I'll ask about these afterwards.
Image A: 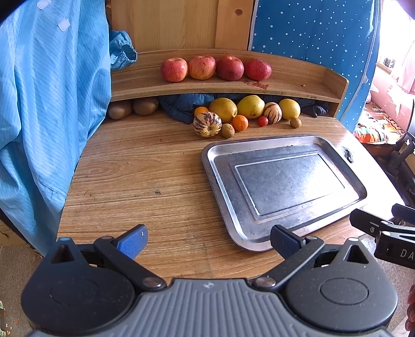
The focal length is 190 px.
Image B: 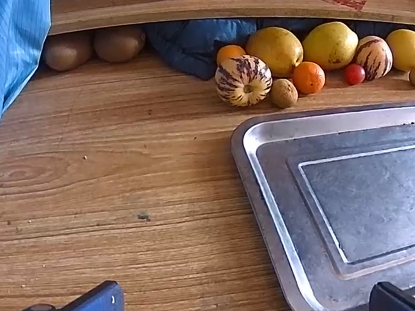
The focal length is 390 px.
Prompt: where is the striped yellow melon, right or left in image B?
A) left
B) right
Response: B

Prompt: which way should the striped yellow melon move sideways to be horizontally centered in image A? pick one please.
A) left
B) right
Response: A

